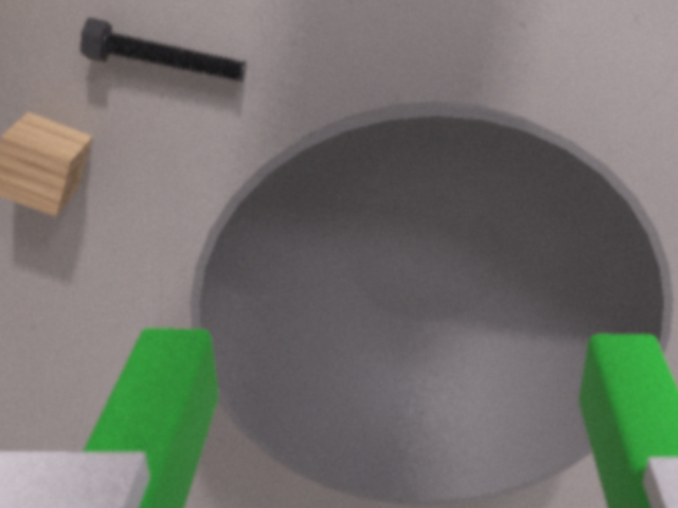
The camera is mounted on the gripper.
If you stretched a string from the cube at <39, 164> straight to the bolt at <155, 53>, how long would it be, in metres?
0.055 meters

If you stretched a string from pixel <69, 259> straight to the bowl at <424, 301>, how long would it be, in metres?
0.141 meters

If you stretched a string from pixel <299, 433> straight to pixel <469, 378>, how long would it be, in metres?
0.073 meters

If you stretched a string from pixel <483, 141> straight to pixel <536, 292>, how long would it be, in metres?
0.072 meters

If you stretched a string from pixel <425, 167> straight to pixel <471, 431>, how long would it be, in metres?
0.107 meters

